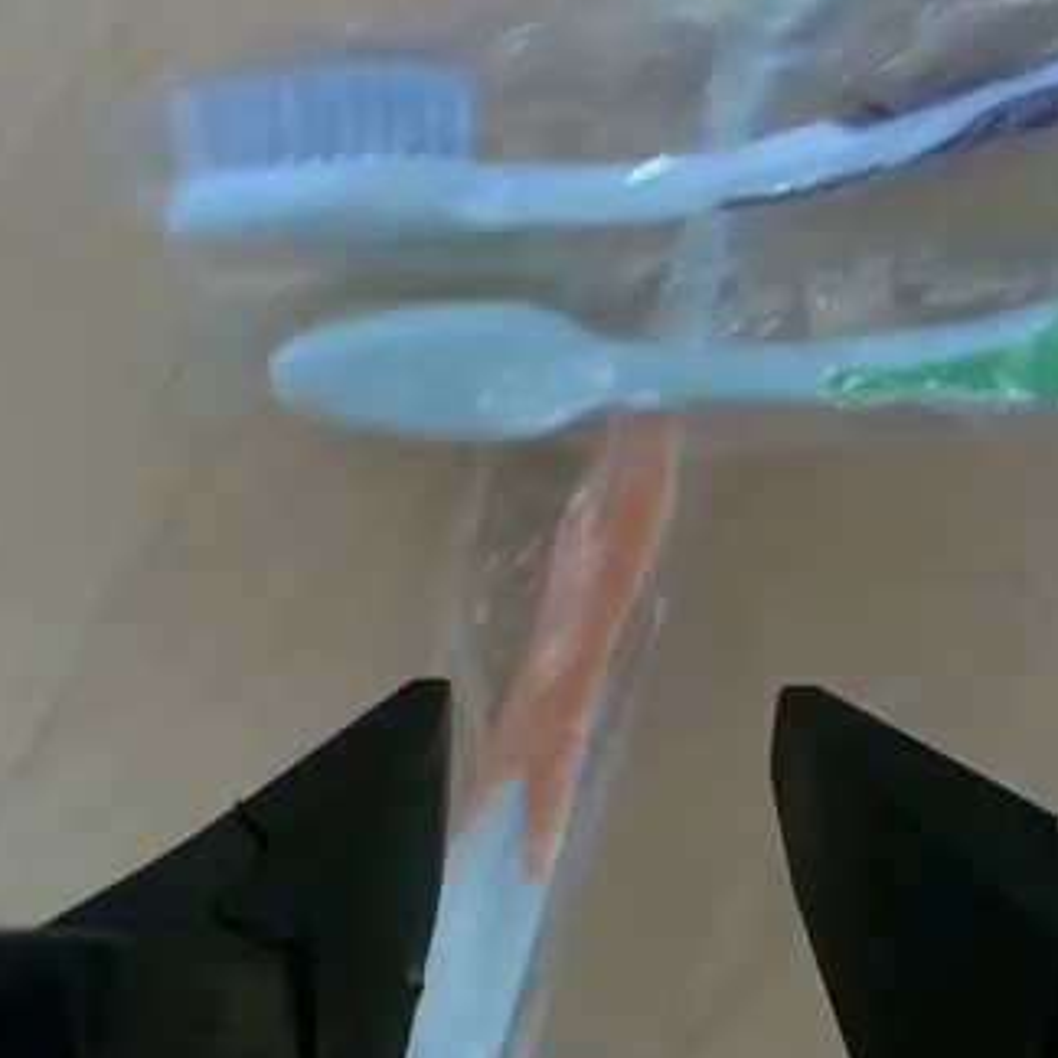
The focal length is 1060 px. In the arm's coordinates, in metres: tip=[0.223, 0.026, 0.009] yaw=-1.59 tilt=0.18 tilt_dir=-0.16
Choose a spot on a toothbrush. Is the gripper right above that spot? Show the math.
Toothbrush: pixel (324, 151)
Spot straight below the gripper: (591, 666)
Gap right in the image ~ -0.030 m
Gap up in the image ~ 0.060 m
Image right, in the arm's axes = (cos(yaw), sin(yaw)) = (cos(-1.59), sin(-1.59)) = (-0.019, -1.000)
Image up, in the arm's axes = (-sin(yaw), cos(yaw)) = (1.000, -0.019)
Move = gap right * image right + gap up * image up = -0.030 * (-0.019, -1.000) + 0.060 * (1.000, -0.019) = (0.061, 0.029) m
New position = tip + move = (0.223, 0.026) + (0.061, 0.029) = (0.284, 0.055) m
Length of the move = sqrt(0.061**2 + 0.029**2) = 0.068 m
Lined up (within 0.02 m)? 0.068 >= 0.02, so no
